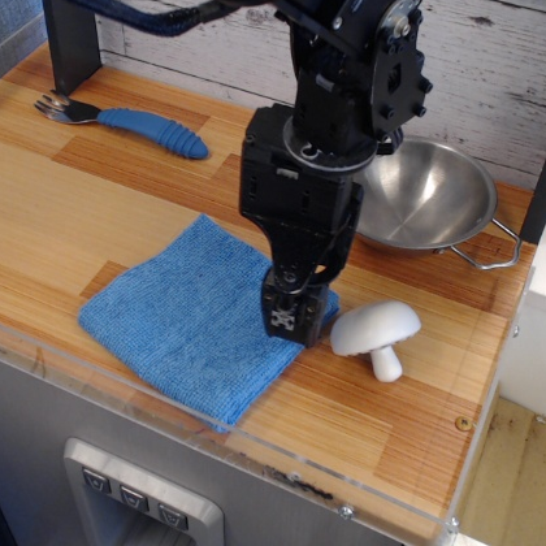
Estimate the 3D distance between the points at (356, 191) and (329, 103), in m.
0.096
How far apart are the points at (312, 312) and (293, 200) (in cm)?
5.2
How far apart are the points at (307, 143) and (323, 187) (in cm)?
2.1
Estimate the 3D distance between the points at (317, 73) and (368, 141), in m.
0.041
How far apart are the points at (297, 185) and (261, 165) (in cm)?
1.7
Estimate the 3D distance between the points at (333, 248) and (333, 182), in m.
0.093
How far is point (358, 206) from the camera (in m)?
0.397
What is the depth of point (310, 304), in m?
0.356
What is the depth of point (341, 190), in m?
0.338
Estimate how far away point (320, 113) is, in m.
0.318
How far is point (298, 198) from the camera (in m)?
0.349
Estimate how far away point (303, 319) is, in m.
0.364
